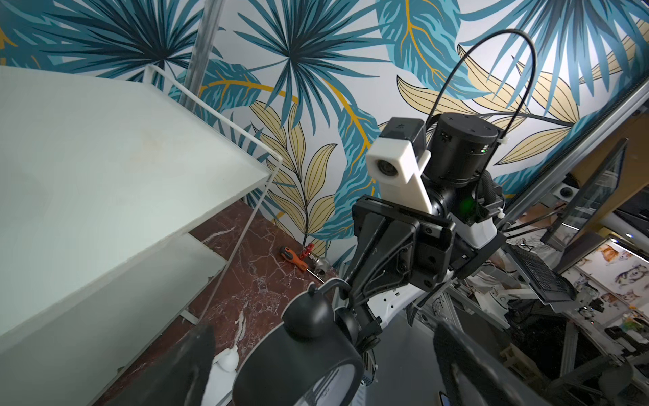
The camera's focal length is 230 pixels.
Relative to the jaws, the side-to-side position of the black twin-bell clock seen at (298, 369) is 1.5 centimetres left.
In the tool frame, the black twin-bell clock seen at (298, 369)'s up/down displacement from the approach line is 5.4 centimetres down.
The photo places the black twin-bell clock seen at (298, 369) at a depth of 13.3 centimetres.
